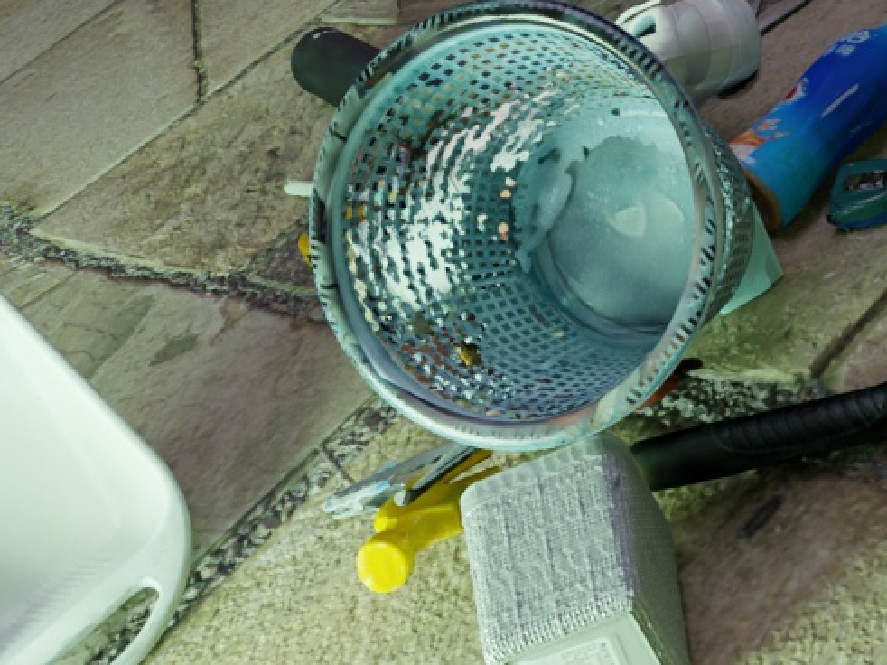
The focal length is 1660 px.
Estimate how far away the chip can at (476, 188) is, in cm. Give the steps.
Edge pixels: (353, 276), (579, 107)
True span across the line of sight ≈ 18.0 cm
Span in the image = sqrt((579 - 353)^2 + (276 - 107)^2) = 282 px
Depth = focal length * true span / span in the image = 1660 * 18.0 / 282 = 106.0 cm
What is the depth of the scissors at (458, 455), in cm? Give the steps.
Edge pixels: (327, 500), (699, 367)
True span across the line of sight ≈ 22.8 cm
Span in the image = sqrt((699 - 327)^2 + (500 - 367)^2) = 395 px
Depth = focal length * true span / span in the image = 1660 * 22.8 / 395 = 95.8 cm
